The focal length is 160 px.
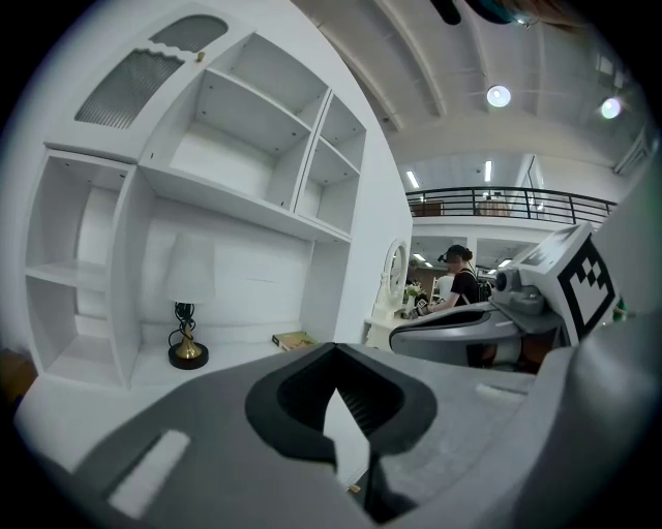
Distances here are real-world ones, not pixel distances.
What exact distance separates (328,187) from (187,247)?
68.2 cm

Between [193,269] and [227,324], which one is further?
[227,324]

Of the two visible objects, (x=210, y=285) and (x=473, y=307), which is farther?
(x=210, y=285)

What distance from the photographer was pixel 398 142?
3901 millimetres

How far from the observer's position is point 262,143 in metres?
0.492

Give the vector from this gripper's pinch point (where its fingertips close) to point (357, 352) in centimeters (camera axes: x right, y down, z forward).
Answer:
(0.8, 0.2, -1.8)

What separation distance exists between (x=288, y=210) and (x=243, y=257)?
29.3 cm

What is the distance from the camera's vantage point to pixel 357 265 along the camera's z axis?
1.118 metres

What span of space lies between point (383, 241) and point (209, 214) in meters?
1.303

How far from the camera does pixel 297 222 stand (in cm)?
47.6

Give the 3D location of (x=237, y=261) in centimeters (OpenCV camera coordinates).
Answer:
(-37.2, -1.9, 55.2)

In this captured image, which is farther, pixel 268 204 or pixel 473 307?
pixel 268 204

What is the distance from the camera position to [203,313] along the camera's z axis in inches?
18.34

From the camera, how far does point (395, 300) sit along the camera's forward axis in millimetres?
1640

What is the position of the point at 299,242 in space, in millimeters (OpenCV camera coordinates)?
(-166, -121, 754)

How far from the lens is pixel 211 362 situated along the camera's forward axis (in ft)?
1.235

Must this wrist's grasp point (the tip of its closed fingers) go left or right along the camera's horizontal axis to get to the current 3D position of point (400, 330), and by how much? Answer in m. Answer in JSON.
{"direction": "right", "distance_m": 0.053}

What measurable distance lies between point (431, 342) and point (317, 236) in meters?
0.578

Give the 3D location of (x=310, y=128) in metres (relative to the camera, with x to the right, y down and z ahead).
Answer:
(-0.076, -0.474, 0.428)

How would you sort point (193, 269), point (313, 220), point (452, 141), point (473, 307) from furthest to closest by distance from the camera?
point (452, 141) > point (313, 220) > point (193, 269) > point (473, 307)

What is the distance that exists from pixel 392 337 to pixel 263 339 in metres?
0.671

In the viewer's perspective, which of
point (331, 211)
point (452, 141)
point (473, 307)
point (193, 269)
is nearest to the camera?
point (473, 307)

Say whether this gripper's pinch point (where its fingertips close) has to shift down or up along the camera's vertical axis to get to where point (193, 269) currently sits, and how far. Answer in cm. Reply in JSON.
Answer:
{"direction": "up", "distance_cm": 4.7}

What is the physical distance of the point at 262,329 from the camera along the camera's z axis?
0.626 meters

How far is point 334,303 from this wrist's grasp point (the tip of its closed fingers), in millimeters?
555

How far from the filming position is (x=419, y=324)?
0.131 m

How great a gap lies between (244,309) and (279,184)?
0.511 m
